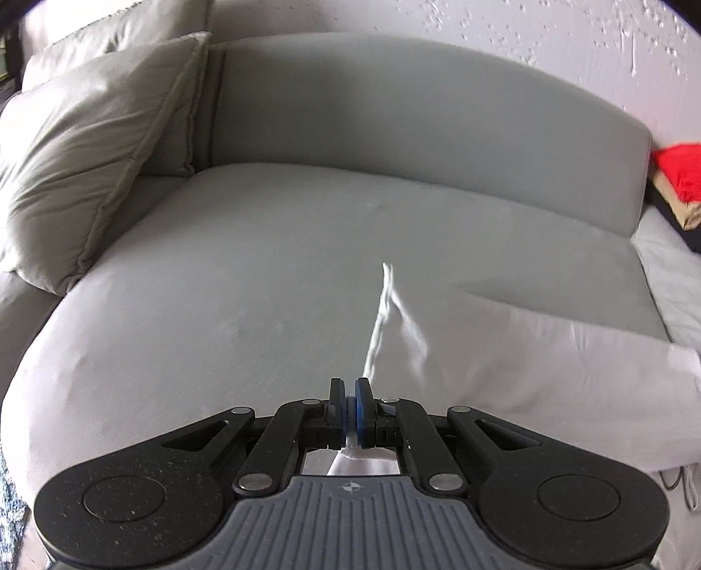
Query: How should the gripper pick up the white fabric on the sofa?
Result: Gently pinch a raised fold and lift.
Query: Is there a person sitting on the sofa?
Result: No, nobody is sitting on the sofa.
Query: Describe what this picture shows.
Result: A black gripper points towards a white piece of fabric lying on a grey sofa, with cushions on the left and a small stack of red, tan and black items at the right edge.
Query: Camera-to-beige cushion seen at (x=88, y=162) range? No need to be exact.
Result: 33 centimetres
